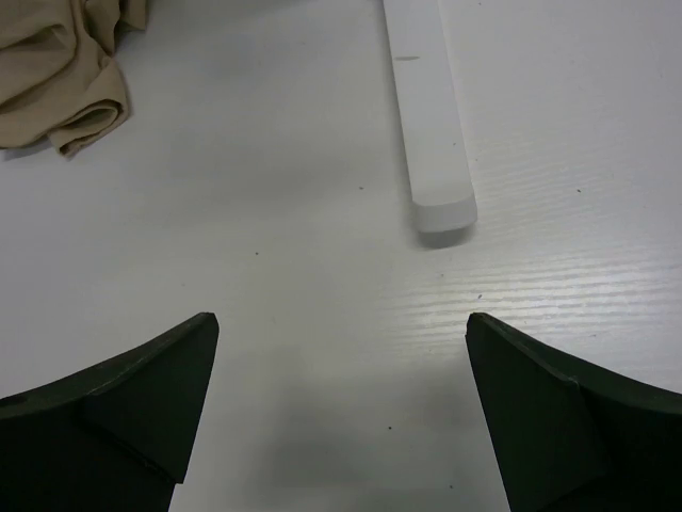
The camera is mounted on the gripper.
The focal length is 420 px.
farther item, the point at x=20, y=59 vs the point at x=541, y=372: point at x=20, y=59
foreground pick, the point at x=630, y=462 vs the point at x=535, y=427: point at x=630, y=462
farther object (the point at x=613, y=290 | the point at x=114, y=437): point at x=613, y=290
